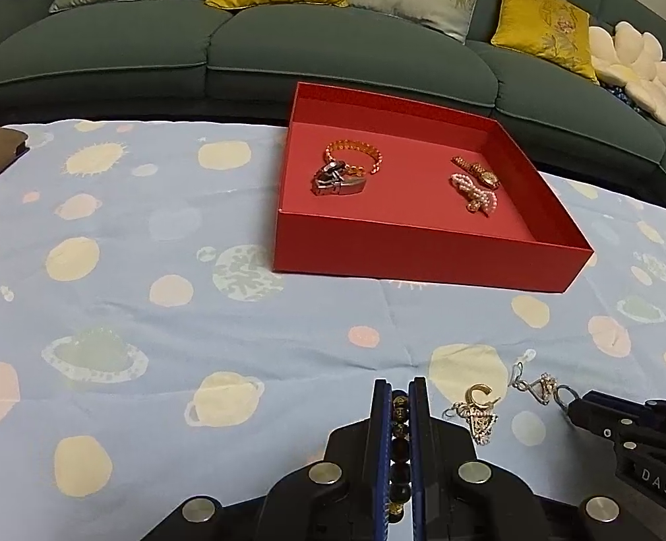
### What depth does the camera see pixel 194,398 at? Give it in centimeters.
20.0

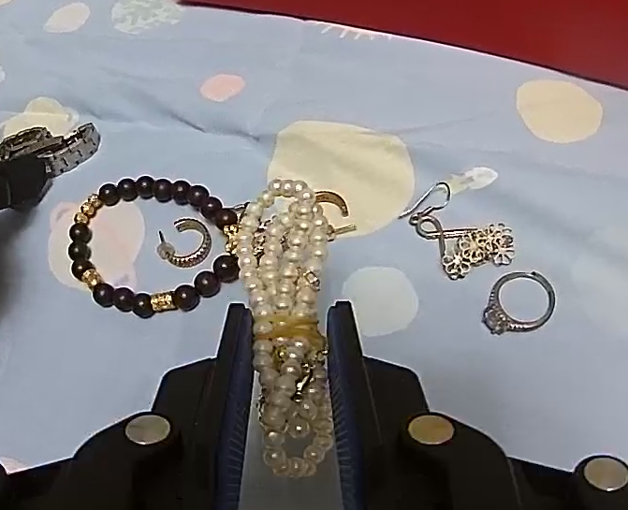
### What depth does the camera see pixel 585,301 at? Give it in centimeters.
16.5

